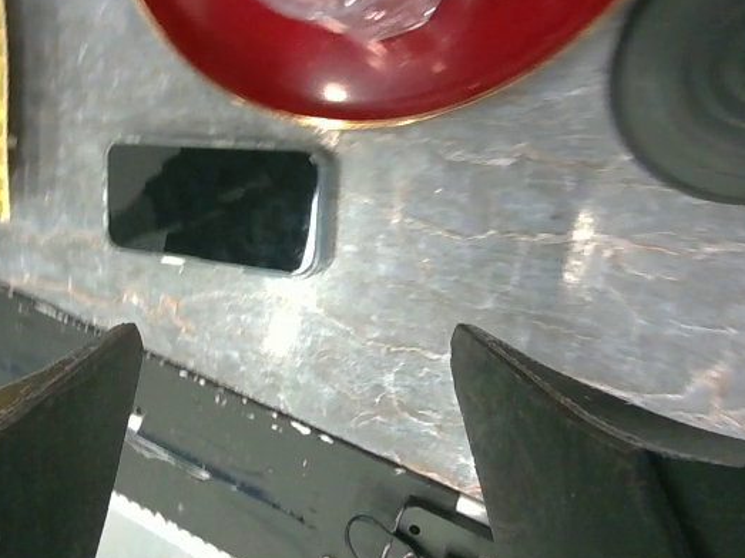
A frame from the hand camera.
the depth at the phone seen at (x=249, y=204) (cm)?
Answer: approximately 32.0 centimetres
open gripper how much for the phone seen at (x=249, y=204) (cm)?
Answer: approximately 6.7 centimetres
